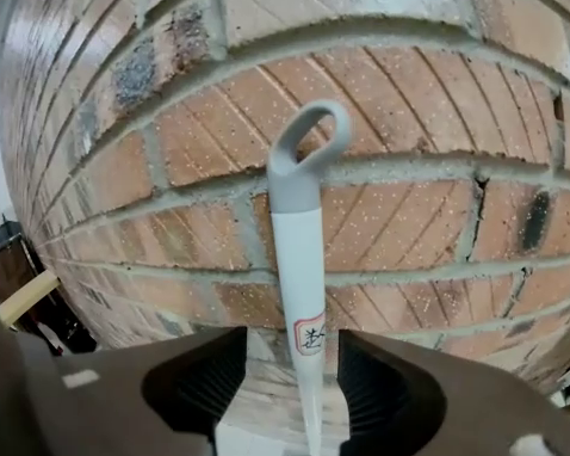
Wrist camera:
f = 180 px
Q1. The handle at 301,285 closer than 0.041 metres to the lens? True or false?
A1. false

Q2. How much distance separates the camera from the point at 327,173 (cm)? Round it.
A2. 8

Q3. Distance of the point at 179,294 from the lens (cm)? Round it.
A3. 15

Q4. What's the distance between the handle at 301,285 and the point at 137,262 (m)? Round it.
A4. 0.17

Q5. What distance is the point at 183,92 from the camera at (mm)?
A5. 79

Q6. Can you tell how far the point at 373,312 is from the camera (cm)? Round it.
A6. 10

